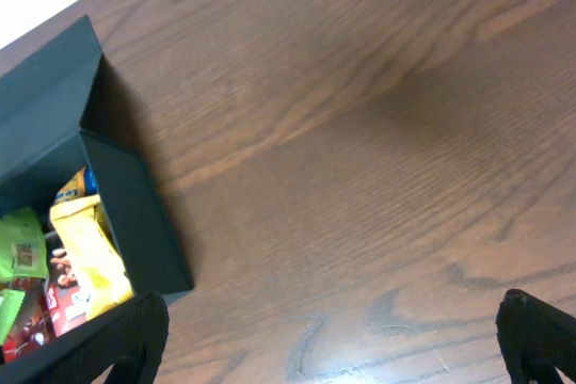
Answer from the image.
If the yellow snack pack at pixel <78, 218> were shoved to the right across the picture, would it head toward the edge or the middle?
A) the middle
B) the edge
A)
If I flick the packet at pixel <16, 236> sideways toward whichever left-or-right border of the image is farthest, does it go left or right?
A) right
B) left
A)
